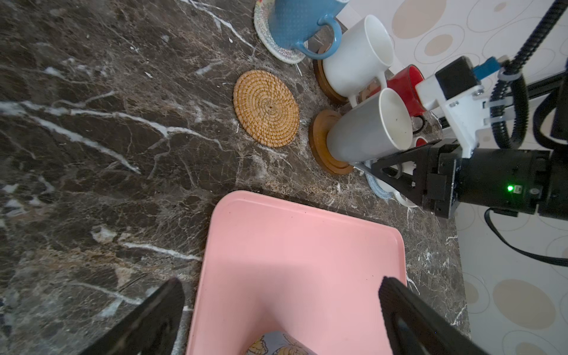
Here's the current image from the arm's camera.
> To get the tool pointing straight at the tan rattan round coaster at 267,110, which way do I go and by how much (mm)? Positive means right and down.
(-16, -42)
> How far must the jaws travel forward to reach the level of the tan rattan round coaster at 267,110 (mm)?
230
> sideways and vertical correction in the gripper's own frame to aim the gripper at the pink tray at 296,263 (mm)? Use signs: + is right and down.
(+23, +125)
